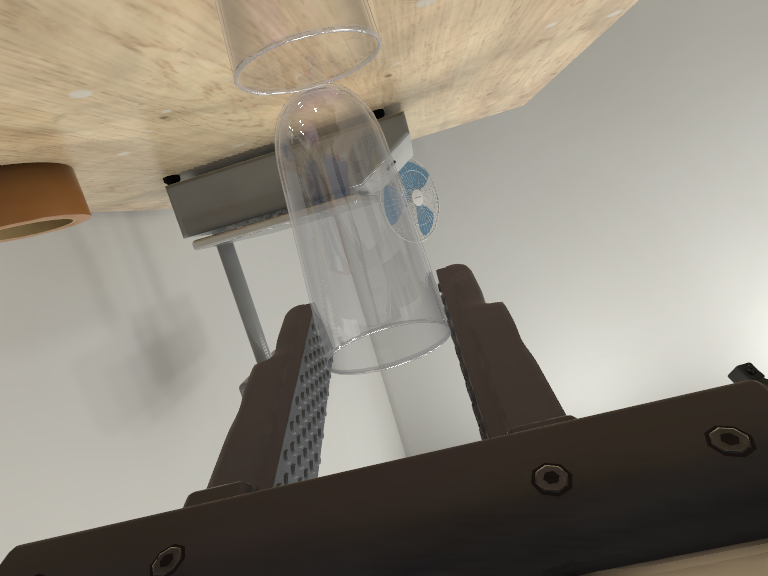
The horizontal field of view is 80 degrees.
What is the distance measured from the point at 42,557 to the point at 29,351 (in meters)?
0.63

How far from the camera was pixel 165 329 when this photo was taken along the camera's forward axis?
32.88 inches

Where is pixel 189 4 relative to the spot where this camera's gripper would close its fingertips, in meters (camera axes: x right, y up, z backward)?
(-0.095, 0.147, -0.073)

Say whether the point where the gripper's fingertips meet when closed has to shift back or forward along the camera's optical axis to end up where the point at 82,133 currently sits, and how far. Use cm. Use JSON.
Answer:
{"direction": "forward", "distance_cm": 20.9}

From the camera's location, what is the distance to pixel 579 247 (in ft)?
8.44

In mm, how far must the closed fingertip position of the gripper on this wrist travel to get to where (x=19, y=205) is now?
392

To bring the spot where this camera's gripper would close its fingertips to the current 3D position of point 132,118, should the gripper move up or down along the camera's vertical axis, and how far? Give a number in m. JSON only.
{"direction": "up", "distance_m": 0.140}

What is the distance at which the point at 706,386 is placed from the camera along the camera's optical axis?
2664 mm

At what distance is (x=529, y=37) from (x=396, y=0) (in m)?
0.23

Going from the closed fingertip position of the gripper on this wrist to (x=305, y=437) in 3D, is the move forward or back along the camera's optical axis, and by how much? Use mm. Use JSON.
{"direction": "back", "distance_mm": 45}

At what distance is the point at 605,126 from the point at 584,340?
3.887 ft

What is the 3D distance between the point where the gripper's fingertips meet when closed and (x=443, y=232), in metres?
2.51

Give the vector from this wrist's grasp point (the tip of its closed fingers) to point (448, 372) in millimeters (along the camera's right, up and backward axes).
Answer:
(389, -502, -2618)

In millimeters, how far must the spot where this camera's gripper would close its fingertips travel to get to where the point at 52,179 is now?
403

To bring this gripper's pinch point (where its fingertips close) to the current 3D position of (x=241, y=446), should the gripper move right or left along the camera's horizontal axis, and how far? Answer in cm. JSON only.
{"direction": "left", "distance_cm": 2.9}

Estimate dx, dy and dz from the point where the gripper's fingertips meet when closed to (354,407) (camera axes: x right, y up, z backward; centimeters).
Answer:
(-12.7, -50.9, -183.4)

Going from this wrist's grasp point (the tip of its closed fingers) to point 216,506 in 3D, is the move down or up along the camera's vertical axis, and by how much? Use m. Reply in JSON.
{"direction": "down", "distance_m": 0.024}

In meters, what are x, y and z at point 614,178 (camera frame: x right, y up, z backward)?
(1.248, 0.593, -2.489)

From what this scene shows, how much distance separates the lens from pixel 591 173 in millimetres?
2494

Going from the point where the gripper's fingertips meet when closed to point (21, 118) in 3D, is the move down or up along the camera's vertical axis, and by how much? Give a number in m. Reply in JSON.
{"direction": "up", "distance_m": 0.119}
